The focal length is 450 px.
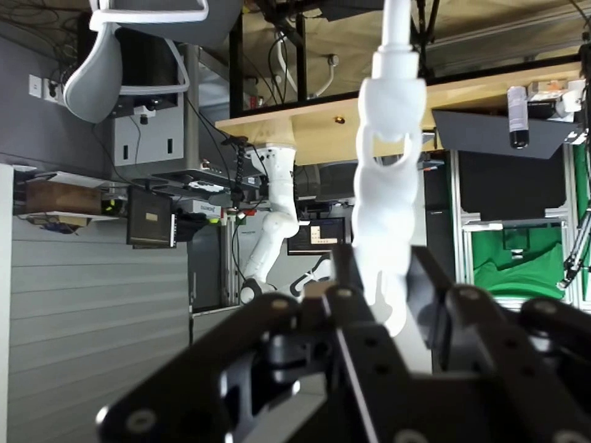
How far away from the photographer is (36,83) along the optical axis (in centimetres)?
250.1

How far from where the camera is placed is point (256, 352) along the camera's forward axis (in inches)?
4.06

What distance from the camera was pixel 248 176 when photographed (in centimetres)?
228.5

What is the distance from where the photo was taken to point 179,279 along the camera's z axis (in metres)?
3.981

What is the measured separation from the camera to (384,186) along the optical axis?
15.4 centimetres

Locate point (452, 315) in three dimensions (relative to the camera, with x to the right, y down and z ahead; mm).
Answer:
(42, 25, 120)

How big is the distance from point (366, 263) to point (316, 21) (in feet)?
8.305

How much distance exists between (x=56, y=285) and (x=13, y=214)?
0.519 metres

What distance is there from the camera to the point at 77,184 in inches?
109.02

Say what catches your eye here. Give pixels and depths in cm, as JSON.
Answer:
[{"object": "white handle", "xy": [388, 210], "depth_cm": 15.4}]

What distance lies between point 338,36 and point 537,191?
54.68 inches

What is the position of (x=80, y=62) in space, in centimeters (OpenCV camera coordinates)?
(-109.9, -81.4, 232.9)

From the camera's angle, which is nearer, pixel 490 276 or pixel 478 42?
pixel 478 42

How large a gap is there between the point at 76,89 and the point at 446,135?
4.263ft

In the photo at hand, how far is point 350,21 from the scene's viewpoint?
2.449 meters

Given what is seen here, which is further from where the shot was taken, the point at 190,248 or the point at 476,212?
the point at 190,248

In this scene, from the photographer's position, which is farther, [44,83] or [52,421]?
[52,421]

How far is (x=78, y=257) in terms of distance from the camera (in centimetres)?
305.5
